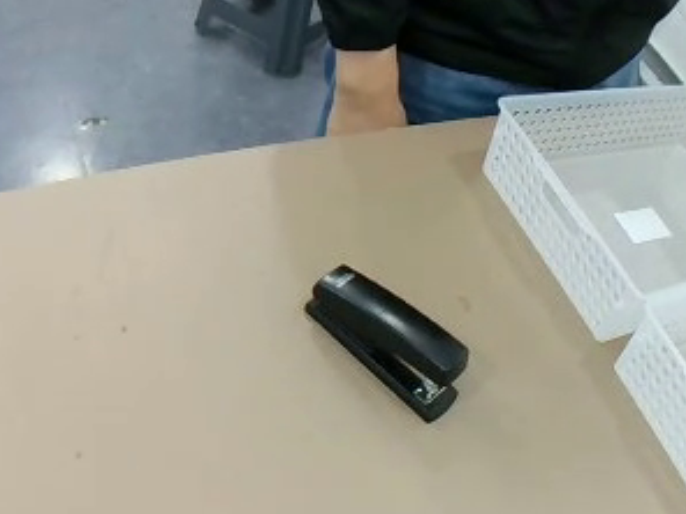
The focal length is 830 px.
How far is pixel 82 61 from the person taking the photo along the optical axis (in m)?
2.093

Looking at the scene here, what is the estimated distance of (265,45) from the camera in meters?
2.176

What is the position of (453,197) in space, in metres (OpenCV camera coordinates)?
(0.091, -0.050, 0.691)

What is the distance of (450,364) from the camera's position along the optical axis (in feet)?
1.704

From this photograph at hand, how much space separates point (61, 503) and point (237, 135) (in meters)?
1.624

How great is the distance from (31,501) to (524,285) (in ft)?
1.309

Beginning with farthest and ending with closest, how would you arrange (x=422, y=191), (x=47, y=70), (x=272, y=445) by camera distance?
(x=47, y=70)
(x=422, y=191)
(x=272, y=445)

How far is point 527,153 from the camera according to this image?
0.650 m

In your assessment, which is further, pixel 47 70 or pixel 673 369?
pixel 47 70

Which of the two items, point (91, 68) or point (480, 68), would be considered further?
point (91, 68)

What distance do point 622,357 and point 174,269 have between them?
0.334 metres

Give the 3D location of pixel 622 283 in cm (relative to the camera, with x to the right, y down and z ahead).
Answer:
(20.1, 1.6, 58.0)

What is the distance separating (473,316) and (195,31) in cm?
183.7

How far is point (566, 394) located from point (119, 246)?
341mm

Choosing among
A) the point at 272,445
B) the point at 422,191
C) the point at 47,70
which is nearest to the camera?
the point at 272,445

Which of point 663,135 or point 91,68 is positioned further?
point 91,68

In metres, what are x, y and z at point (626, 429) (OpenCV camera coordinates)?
(0.209, 0.124, 0.580)

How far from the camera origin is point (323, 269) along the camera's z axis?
610 millimetres

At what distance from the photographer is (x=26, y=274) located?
1.809ft

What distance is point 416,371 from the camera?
53.9 cm

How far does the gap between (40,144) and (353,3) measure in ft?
4.457

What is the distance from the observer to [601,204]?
2.382 feet

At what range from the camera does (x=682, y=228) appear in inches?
28.98
